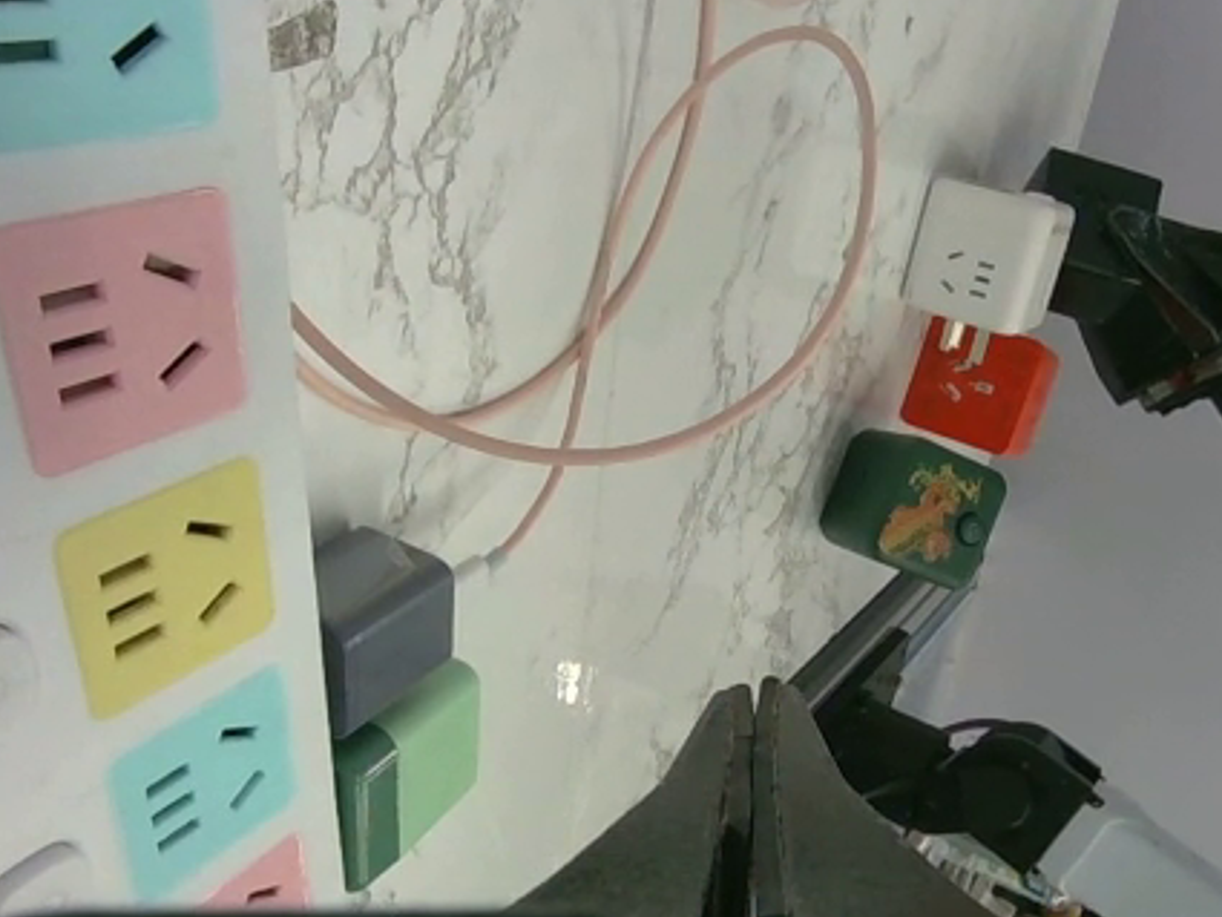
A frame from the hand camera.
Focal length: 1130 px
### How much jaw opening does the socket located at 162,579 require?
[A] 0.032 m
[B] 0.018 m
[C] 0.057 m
[A]

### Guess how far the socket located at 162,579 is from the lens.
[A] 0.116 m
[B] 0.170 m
[B]

